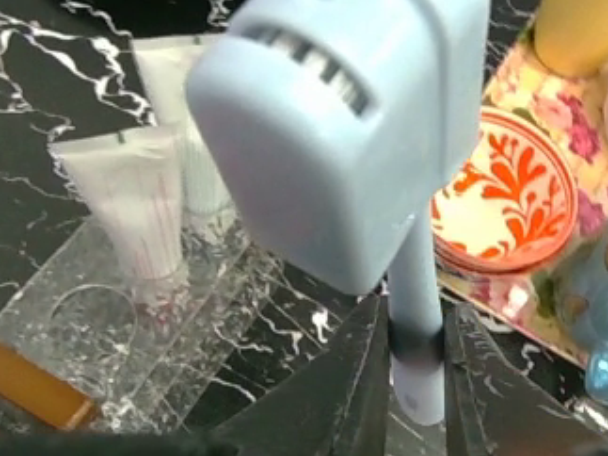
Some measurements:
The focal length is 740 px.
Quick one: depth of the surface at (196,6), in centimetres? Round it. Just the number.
57
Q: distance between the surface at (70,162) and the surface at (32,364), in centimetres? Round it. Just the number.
10
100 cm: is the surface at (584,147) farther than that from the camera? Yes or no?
No.
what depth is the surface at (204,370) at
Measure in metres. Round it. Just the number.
0.45
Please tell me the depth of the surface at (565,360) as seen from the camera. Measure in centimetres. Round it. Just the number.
47
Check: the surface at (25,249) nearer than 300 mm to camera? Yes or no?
No.
